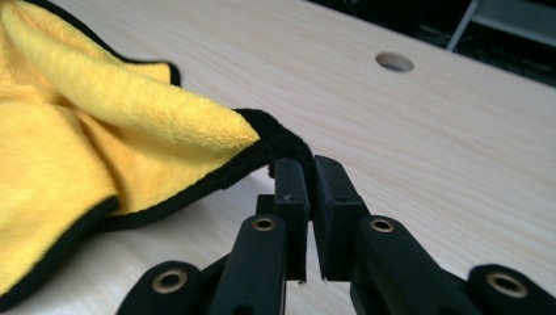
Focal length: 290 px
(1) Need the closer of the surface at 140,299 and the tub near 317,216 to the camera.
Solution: This photo doesn't show any tub.
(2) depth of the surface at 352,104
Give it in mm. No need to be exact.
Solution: roughly 298 mm
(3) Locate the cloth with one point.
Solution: 97,131
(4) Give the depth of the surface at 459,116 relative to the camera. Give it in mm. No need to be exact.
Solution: roughly 298 mm
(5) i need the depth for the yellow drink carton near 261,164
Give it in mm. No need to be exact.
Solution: No yellow drink carton in view, so I can't say.
